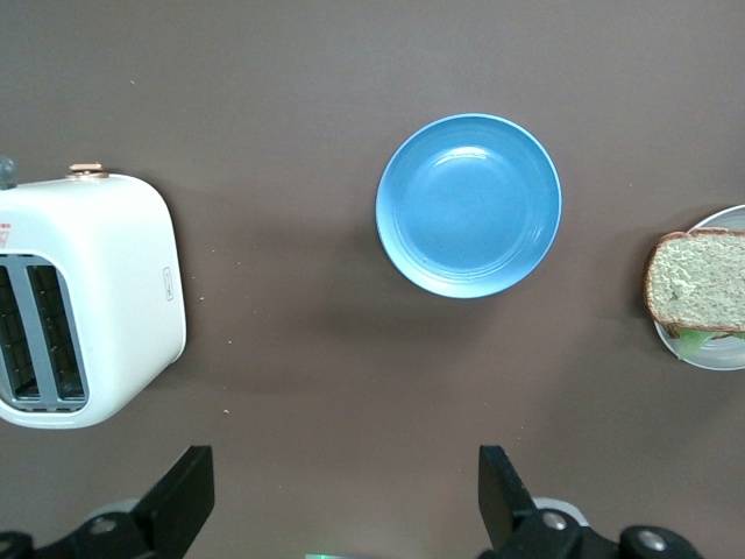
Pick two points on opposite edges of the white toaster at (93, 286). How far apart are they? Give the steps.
True size: about 26.1 cm
Edge pixels: (93, 165), (93, 424)
Apparent size = 424 - 165 = 259 px
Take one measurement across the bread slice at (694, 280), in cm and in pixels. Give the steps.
True size: about 10.7 cm
Edge pixels: (694, 231), (694, 328)
Apparent size = 328 - 231 = 97 px
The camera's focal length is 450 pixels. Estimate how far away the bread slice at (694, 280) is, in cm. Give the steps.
Distance from the camera = focal length * true size / apparent size = 450 * 10.7 / 97 = 49.6 cm
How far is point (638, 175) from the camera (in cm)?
49.4
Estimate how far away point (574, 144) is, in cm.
48.6
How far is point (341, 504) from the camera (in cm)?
63.7
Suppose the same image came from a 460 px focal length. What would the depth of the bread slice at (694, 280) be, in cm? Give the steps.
Distance from the camera = focal length * true size / apparent size = 460 * 10.7 / 97 = 50.7 cm
